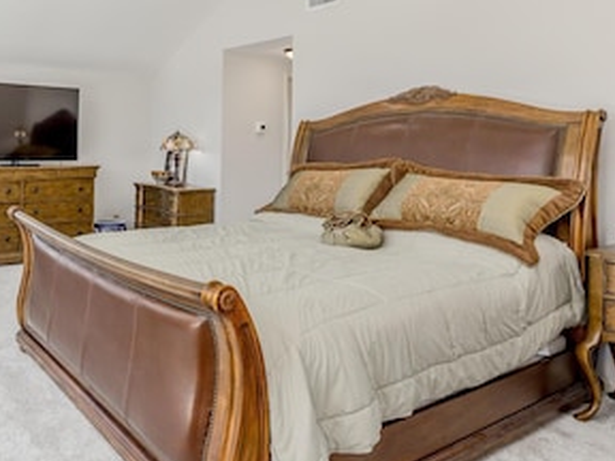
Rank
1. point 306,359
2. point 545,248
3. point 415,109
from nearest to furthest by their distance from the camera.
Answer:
point 306,359 < point 545,248 < point 415,109

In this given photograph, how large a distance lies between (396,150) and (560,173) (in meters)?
0.94

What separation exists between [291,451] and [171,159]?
466cm

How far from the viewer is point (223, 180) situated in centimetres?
548

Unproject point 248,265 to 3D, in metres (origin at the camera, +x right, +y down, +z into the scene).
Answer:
(-0.27, 0.14, 2.40)

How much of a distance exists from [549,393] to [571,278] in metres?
0.53

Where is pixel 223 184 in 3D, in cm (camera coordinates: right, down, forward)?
(-86, -46, 549)

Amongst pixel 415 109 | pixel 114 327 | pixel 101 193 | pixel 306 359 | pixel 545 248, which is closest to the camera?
pixel 306 359

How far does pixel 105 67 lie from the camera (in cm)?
574

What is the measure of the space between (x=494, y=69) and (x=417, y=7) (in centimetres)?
68

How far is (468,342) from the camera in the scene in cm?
237

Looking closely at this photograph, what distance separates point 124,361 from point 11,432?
2.30ft

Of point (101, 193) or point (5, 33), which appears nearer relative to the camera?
point (5, 33)

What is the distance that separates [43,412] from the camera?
241 centimetres

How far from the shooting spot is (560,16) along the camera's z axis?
3382 millimetres

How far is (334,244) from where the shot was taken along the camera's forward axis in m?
2.96

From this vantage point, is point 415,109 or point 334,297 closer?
point 334,297

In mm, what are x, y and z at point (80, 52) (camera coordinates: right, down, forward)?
(-2355, -1851, 5225)

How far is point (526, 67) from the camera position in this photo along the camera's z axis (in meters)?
3.55

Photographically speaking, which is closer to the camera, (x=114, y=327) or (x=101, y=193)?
(x=114, y=327)

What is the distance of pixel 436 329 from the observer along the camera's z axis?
2222mm

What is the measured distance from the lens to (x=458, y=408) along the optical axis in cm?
241

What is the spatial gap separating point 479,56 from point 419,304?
83.4 inches
